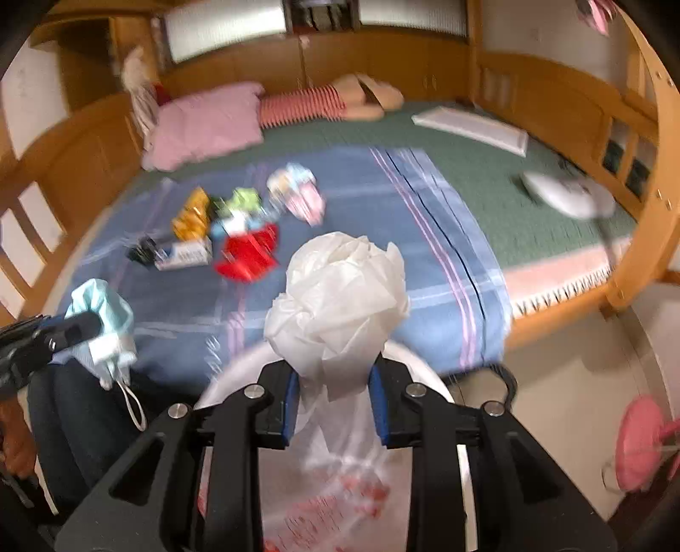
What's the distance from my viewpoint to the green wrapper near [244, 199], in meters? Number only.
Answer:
0.532
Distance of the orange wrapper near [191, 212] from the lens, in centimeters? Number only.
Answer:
45.8
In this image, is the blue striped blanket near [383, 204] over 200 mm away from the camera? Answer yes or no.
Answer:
Yes.
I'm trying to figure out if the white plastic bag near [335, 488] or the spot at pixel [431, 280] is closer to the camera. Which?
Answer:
white plastic bag near [335, 488]
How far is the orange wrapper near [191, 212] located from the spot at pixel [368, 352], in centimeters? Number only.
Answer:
49.6
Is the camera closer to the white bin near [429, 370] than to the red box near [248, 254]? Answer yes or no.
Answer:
Yes.
